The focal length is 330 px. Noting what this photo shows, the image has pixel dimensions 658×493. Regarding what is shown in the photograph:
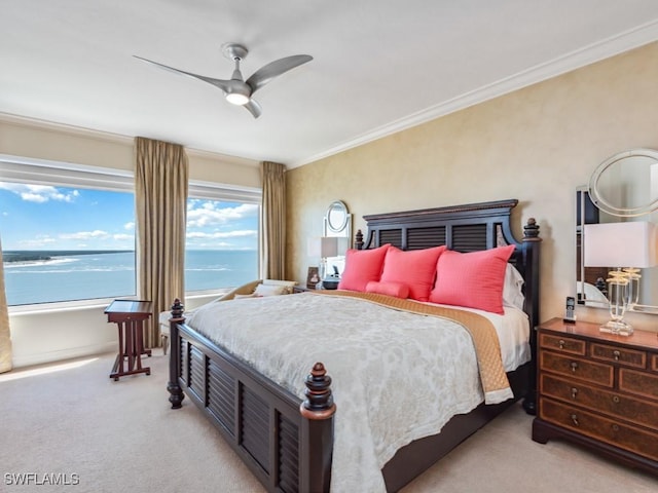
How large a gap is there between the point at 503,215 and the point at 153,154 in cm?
426

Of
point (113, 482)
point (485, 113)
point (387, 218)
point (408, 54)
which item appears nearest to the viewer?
point (113, 482)

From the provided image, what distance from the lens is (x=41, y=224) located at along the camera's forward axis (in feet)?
13.2

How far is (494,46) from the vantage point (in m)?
2.36

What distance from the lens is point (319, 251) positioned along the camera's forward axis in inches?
169

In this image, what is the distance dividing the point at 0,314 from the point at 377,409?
425 cm

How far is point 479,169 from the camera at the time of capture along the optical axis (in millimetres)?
3119

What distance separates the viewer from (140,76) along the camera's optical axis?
2.73 metres

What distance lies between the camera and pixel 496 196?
9.82ft

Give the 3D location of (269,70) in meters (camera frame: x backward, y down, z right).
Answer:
(-2.20, -1.18, -0.40)

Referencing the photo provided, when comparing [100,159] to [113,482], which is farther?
[100,159]

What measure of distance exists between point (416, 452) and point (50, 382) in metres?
3.55

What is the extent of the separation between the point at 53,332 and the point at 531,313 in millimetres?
5044

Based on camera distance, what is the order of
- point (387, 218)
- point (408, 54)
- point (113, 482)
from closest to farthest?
point (113, 482) → point (408, 54) → point (387, 218)

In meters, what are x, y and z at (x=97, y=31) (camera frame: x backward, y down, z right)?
(-2.16, -1.43, -1.54)

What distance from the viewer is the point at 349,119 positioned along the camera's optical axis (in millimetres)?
3705

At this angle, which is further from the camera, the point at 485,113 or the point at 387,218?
the point at 387,218

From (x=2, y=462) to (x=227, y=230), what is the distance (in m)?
3.85

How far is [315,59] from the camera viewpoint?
8.18 ft

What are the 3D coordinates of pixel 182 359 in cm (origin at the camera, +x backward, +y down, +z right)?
(-269, 94, -121)

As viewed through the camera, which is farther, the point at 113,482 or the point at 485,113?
the point at 485,113

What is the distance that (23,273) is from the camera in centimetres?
392

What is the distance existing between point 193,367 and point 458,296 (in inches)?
84.3
